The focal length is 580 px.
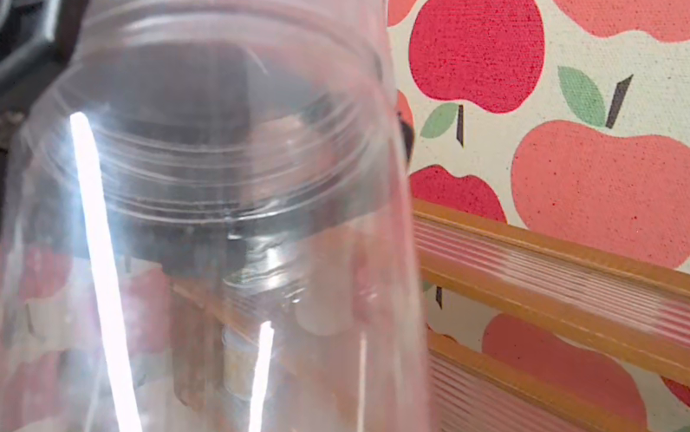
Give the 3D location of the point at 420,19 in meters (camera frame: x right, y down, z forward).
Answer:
(0.083, -0.227, 0.783)

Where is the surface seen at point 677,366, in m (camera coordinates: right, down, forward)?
(0.152, 0.068, 0.326)

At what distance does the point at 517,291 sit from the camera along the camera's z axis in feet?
1.258

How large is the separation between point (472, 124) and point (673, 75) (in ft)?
0.677

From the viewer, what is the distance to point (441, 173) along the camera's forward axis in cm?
78.4

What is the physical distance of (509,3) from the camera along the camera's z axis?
0.687m

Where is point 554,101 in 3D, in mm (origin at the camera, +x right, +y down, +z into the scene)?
(197, -106, 661)

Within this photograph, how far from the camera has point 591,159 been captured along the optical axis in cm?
63.9

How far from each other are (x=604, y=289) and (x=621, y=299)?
1.4cm

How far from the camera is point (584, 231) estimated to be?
0.653 meters

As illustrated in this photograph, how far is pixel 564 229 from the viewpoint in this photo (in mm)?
668

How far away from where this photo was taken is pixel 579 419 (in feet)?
1.658

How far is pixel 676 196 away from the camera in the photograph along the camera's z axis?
58.5cm

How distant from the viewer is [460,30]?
0.740 meters
